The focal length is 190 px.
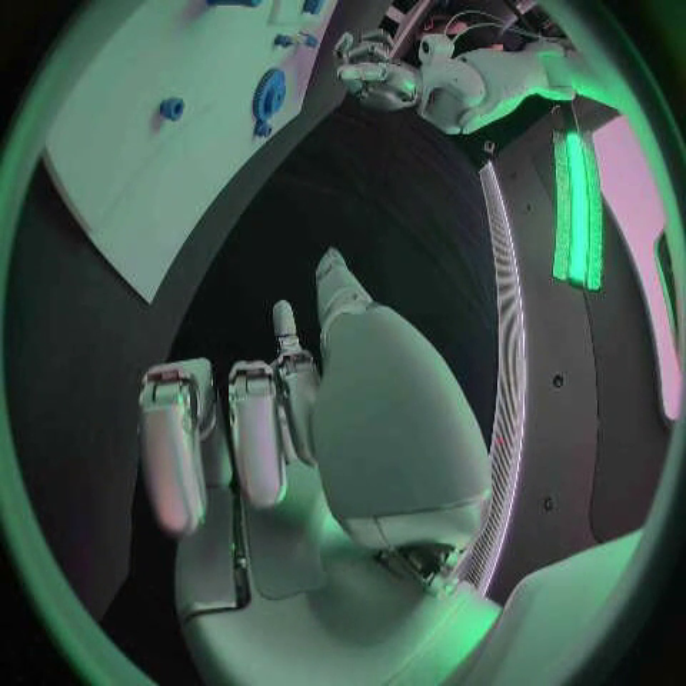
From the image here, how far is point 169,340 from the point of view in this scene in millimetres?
239

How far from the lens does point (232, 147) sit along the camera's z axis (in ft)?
0.58

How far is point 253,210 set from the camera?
323 mm

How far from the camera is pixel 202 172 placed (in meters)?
0.15

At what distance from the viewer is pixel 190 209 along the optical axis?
0.17 meters

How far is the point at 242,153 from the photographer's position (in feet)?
0.67

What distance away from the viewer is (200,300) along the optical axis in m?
0.27

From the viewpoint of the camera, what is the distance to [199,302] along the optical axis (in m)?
0.27

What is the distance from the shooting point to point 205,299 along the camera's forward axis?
0.902 ft
